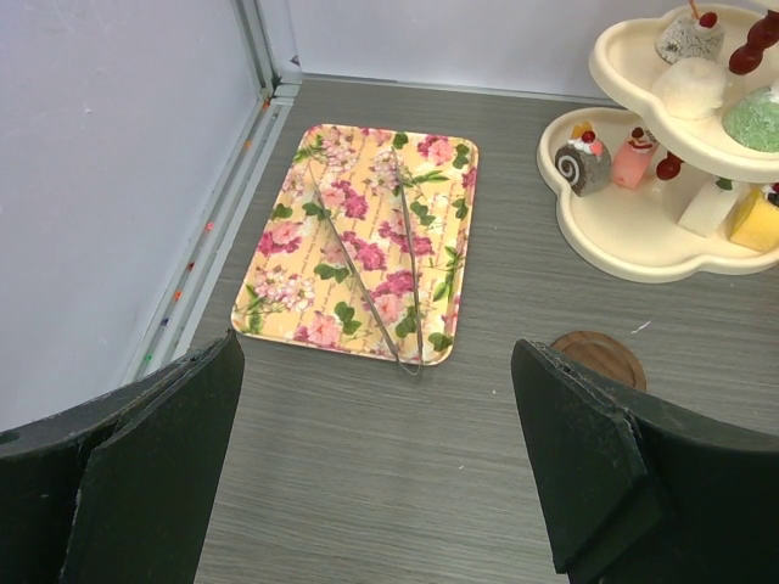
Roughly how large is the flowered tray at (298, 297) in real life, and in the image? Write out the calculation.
True size ≈ 21.5 cm
Opposite edges: (266, 227), (465, 254)
Size in pixels = √((465 - 266)² + (254 - 227)²) = 201 px
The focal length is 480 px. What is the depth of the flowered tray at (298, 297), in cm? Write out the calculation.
Depth = focal length × true size / size in pixels = 480 × 21.5 / 201 = 51.3 cm
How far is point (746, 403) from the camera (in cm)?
41.2
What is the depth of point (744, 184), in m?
0.467
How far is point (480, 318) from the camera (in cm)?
46.4
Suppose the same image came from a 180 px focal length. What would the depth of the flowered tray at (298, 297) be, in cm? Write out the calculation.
Depth = focal length × true size / size in pixels = 180 × 21.5 / 201 = 19.3 cm
